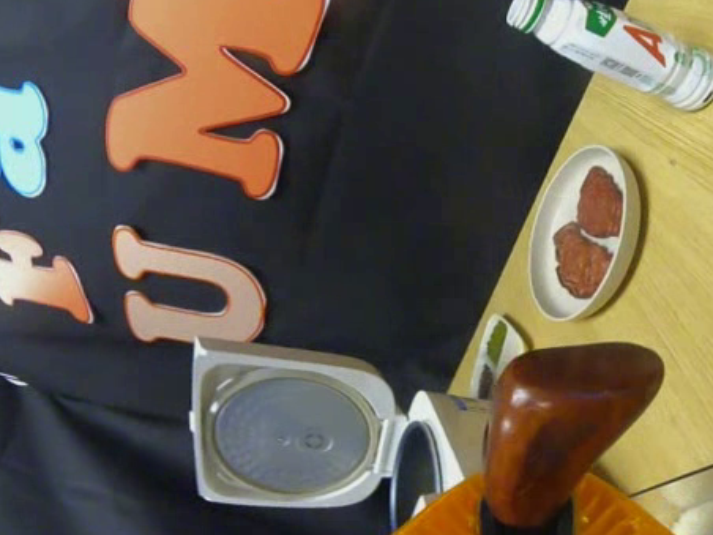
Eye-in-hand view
Say the depth of point (579, 360). Answer in m. Format: JSON
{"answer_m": 0.08}
What's the depth of point (500, 354) in this frame? Answer in m. Format: JSON
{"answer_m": 0.70}
How far does the camera sit from point (601, 183)? Answer in m. Format: JSON
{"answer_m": 0.49}
what is distance of point (302, 488) to the camera
Answer in m. Format: JSON
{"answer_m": 0.61}
Point (519, 106) or point (183, 245), which one's closer? Format: JSON
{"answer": "point (519, 106)"}
What is the distance between the camera and point (283, 371)? Answer in m. Format: JSON
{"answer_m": 0.52}
